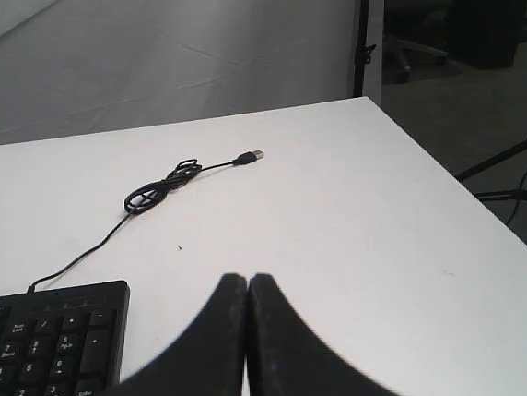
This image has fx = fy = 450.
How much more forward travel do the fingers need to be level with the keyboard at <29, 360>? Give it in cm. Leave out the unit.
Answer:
12.8
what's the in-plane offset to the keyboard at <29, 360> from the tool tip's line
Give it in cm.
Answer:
12.9 left, then 11.3 down
